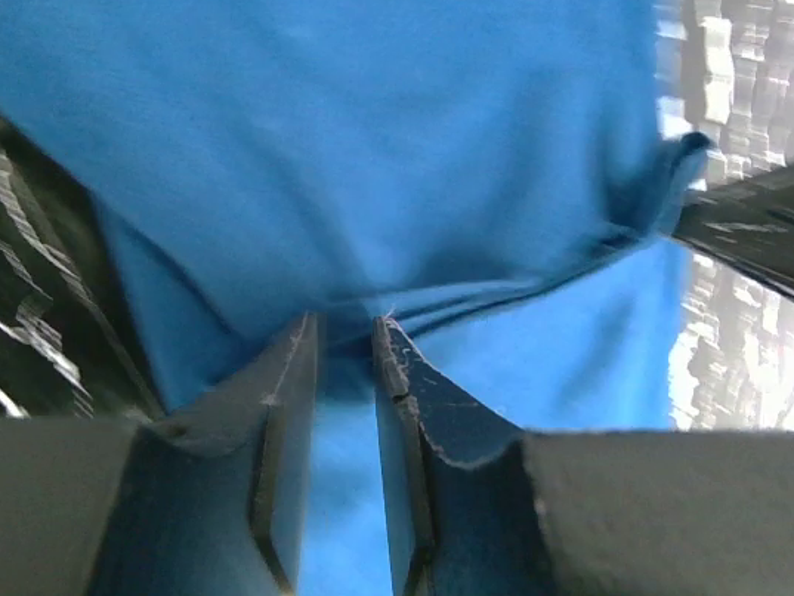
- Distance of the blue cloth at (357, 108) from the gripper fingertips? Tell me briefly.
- The gap from the gripper tips to the blue cloth at (357, 108) is around 5.6 cm.
